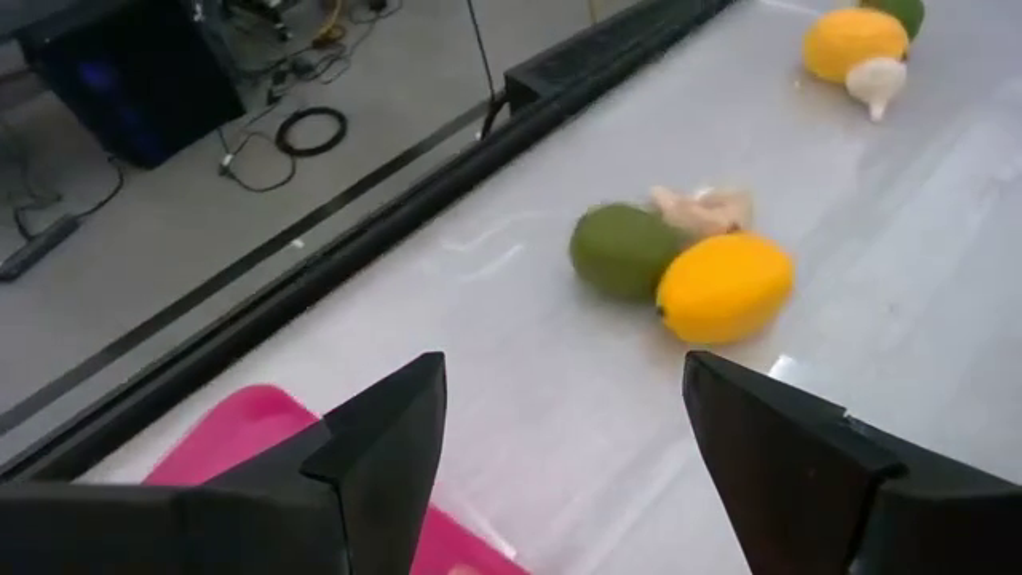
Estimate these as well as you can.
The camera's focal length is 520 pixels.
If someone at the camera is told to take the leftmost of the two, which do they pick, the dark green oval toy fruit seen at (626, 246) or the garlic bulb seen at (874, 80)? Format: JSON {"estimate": "the dark green oval toy fruit"}
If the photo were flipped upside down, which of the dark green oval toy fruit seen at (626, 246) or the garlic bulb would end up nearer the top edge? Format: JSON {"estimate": "the dark green oval toy fruit"}
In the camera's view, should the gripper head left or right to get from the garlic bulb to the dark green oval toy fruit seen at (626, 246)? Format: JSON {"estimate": "left"}
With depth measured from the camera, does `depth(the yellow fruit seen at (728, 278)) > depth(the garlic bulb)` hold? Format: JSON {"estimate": "no"}
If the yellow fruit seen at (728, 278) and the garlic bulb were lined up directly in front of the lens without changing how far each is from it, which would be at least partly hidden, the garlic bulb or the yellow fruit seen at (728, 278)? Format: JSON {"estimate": "the garlic bulb"}
